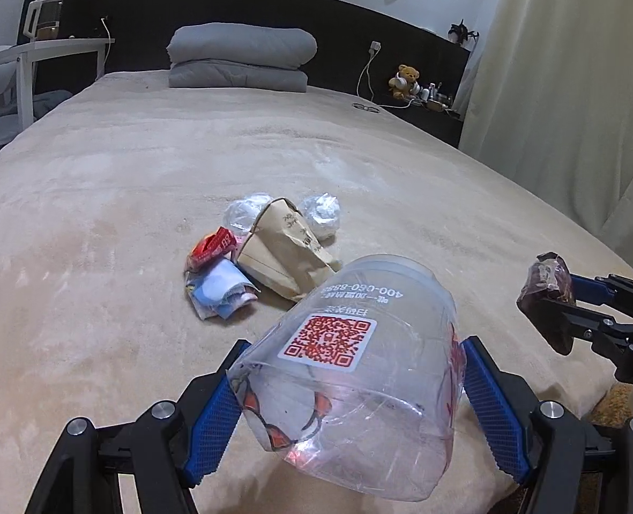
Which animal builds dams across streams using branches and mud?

Beavers build dams across streams using branches and mud.

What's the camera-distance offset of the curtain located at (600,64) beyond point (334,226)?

22.7 in

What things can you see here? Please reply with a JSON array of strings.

["clear plastic cup", "crumpled brown paper", "crumpled clear plastic", "red wrapper", "blue and white crumpled wrapper", "gripper fingers with blue pads", "beige bed", "folded grey bedding", "teddy bear", "curtain", "white side table", "white cable"]

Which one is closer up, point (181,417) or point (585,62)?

point (181,417)

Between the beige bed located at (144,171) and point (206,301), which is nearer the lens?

point (206,301)

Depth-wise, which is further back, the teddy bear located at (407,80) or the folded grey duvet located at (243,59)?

the teddy bear

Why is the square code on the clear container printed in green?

It's actually printed in red on a white background.

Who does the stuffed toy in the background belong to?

I can't tell from the photo who owns it.

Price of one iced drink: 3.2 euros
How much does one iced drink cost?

3.2 euros

